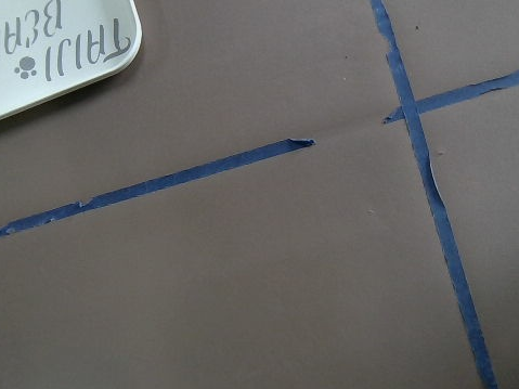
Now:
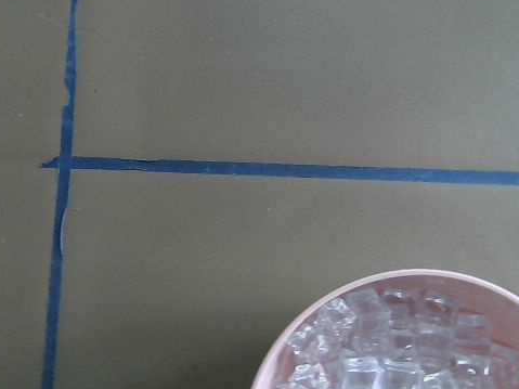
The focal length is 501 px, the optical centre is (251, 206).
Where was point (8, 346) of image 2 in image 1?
[417, 318]
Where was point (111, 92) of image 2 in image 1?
[434, 22]
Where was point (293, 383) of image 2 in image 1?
out of view
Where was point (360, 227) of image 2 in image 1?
out of view
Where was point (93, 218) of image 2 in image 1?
[464, 155]
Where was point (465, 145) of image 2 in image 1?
out of view
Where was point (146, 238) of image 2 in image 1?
out of view
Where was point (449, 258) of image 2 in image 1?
out of view
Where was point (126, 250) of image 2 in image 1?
[514, 176]
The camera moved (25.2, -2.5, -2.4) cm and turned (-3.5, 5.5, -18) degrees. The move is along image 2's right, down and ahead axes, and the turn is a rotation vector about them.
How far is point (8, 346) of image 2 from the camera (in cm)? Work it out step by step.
Match in image 1: (417, 318)
Lens distortion: small
Corrected for the turn = (417, 318) rotated by (3.5, -5.5, 18) degrees = (328, 321)
Parallax in x = 328 - 8 = 320 px
Pixels from centre = 328 - 251 = 77 px
Depth = (focal length * move right - pixels from centre * move ahead) / parallax = (501 * 25.2 - 77 * (-2.4)) / 320 = (12625.2 - (-184.8)) / 320 = 12810 / 320 = 40.0 cm
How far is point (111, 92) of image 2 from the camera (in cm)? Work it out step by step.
Match in image 1: (434, 22)
Lens distortion: small
Corrected for the turn = (434, 22) rotated by (3.5, -5.5, 18) degrees = (436, 52)
Parallax in x = 436 - 111 = 325 px
Pixels from centre = 436 - 251 = 185 px
Depth = (focal length * move right - pixels from centre * move ahead) / parallax = (501 * 25.2 - 185 * (-2.4)) / 325 = (12625.2 - (-444)) / 325 = 13069.2 / 325 = 40.2 cm
